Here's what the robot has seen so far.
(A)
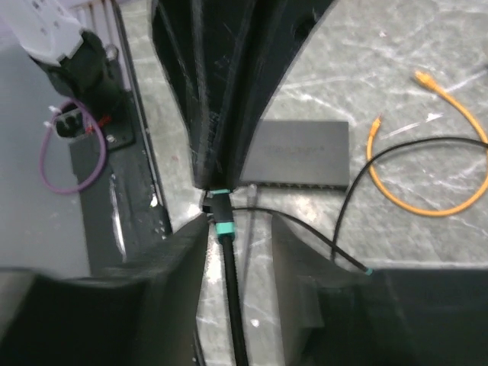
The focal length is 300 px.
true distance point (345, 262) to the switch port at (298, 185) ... 11.8 centimeters
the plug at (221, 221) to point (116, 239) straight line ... 36.6 centimeters
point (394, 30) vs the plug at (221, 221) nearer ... the plug at (221, 221)
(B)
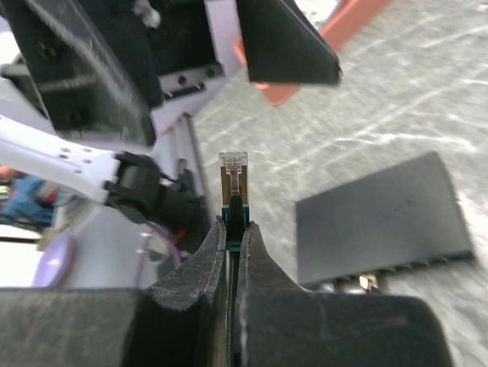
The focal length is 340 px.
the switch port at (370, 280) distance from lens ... 30.2 centimeters
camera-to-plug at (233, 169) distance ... 13.5 centimeters
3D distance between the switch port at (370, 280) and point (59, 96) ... 28.0 centimeters
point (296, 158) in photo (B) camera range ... 46.6 centimeters
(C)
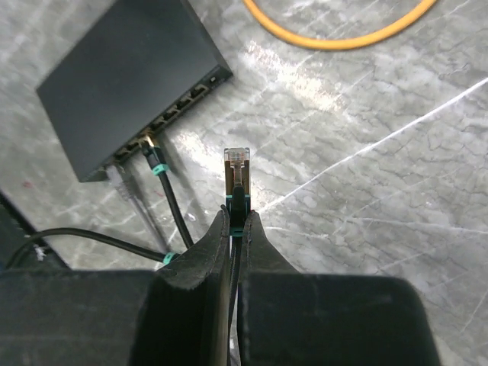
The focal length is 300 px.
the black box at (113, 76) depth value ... 23.7 centimeters
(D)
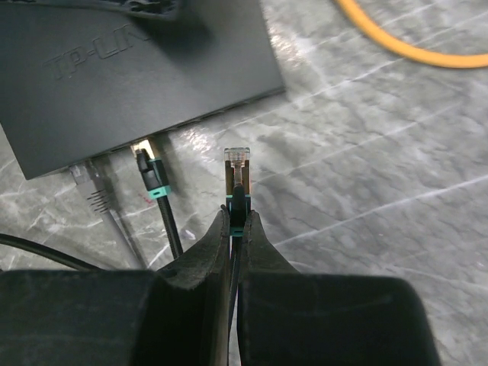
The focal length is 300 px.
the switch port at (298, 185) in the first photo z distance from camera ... 41.5 centimeters
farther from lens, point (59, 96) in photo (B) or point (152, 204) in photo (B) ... point (152, 204) in photo (B)
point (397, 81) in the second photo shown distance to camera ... 40.9 centimeters
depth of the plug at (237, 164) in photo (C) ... 13.4 centimeters
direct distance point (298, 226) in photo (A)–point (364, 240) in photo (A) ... 8.7 centimeters
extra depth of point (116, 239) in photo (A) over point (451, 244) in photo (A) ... 6.5 centimeters
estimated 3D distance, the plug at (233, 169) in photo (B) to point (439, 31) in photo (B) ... 39.9 centimeters
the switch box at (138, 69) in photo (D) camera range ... 15.1 centimeters
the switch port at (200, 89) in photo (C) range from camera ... 22.6 centimeters
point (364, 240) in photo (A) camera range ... 39.0 centimeters
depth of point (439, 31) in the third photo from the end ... 39.9 centimeters
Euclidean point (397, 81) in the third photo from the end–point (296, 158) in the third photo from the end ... 15.8 centimeters
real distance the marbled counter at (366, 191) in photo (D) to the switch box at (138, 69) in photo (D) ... 13.9 centimeters
